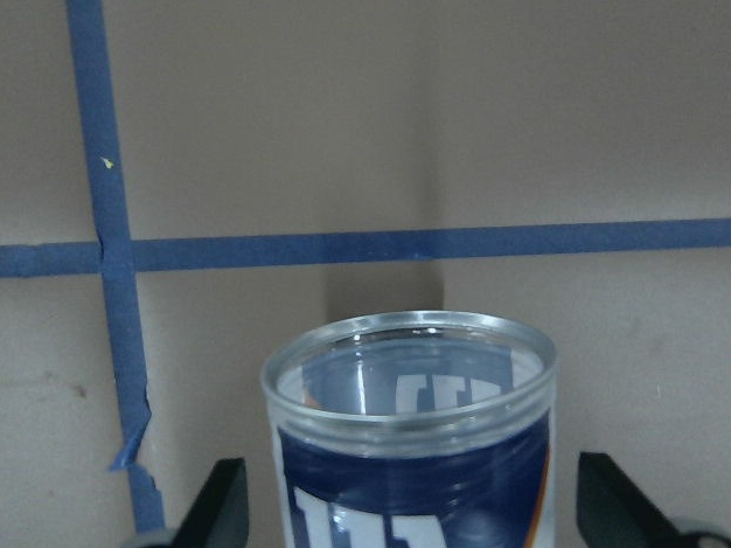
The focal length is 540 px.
Pixel (354,381) — depth in centimetres? Say it as you would aloud.
eighteen centimetres
If you measured straight from pixel (185,182) to pixel (610,298) with a ruler, what would you get in centimetres? Say it as you would aloud.
fourteen centimetres
Which is further into the scene, pixel (185,182) or pixel (592,411)?
pixel (592,411)
